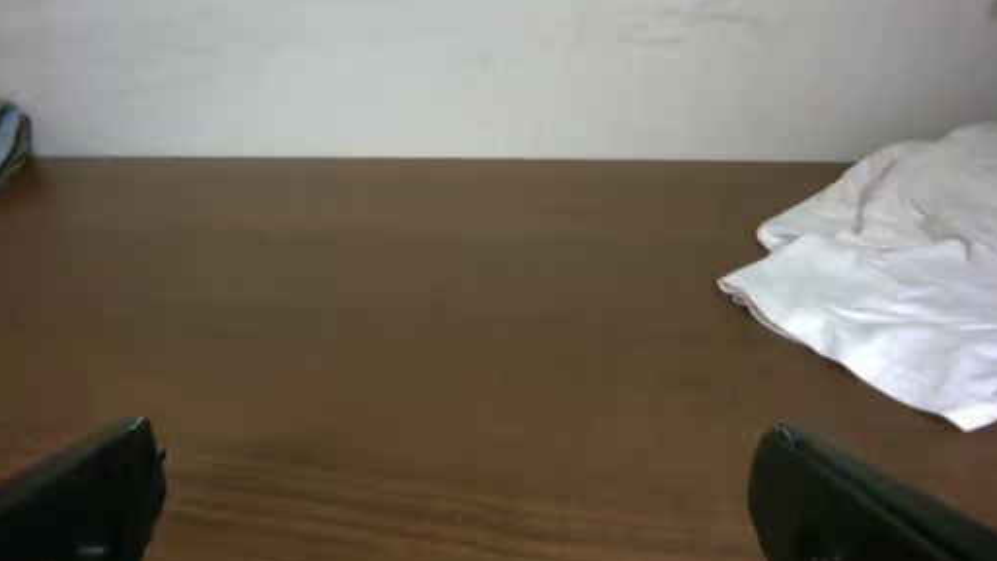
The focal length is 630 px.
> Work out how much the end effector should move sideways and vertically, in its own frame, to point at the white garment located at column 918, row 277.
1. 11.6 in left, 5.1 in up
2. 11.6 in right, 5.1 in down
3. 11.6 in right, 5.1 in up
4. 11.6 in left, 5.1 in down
2.
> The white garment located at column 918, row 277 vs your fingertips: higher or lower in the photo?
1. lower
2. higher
2.
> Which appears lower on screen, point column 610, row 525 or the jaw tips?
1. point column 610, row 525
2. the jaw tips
1.
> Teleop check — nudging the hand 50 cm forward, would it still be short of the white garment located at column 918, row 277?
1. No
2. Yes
1.
